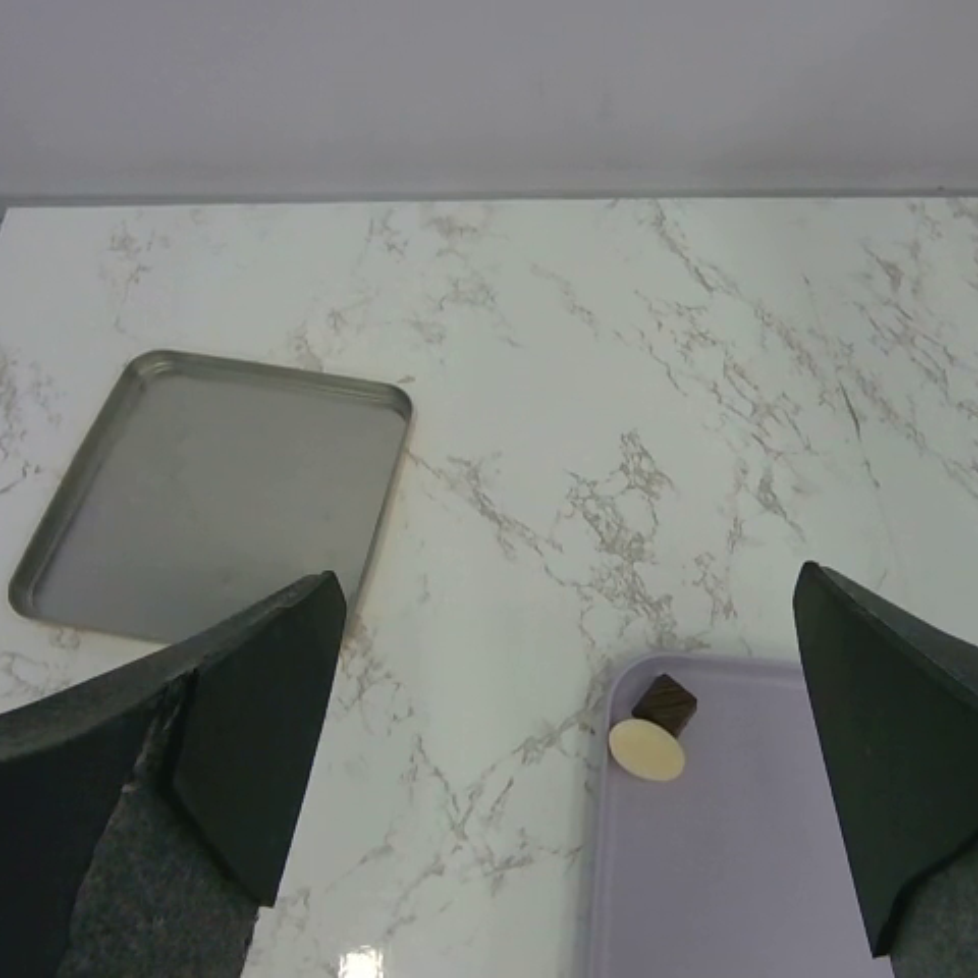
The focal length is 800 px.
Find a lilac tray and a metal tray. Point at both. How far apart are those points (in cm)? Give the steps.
Lilac tray: at (722, 877), depth ≈ 38.6 cm
Metal tray: at (225, 479), depth ≈ 47.8 cm
Offset across the image ≈ 34.2 cm
Depth offset = 47.8 - 38.6 = 9.2 cm
Distance = sqrt(offset across the image^2 + depth offset^2) = sqrt(34.2^2 + 9.2^2) = 35.4 cm
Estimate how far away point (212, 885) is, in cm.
9.6
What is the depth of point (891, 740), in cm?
10.5
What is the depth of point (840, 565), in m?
0.48
